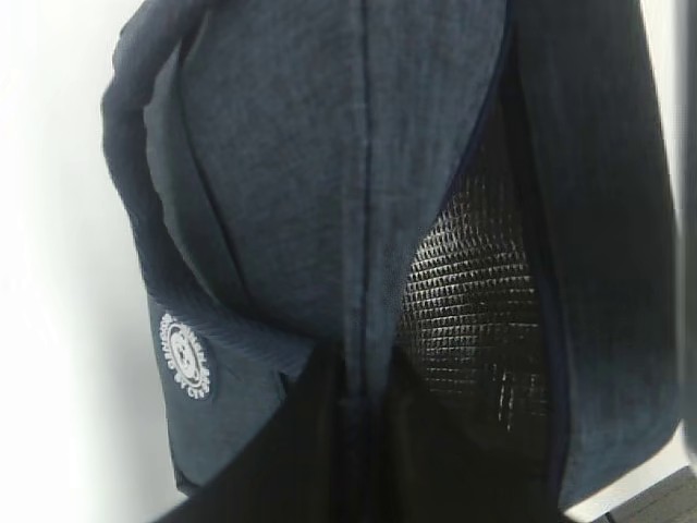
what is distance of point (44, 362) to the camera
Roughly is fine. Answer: Looks like 10 inches.
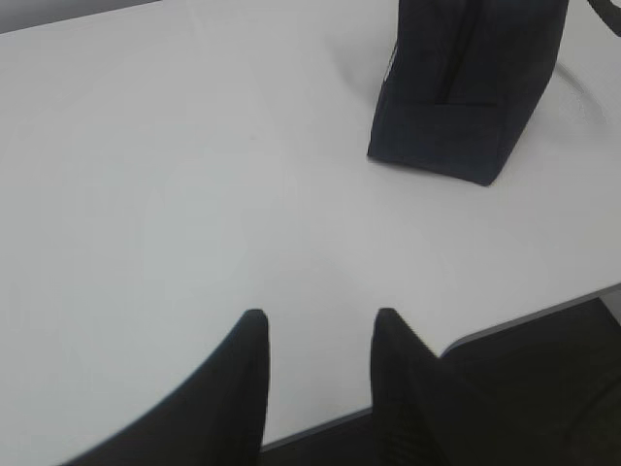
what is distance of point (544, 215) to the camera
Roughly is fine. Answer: Looks like 17 inches.
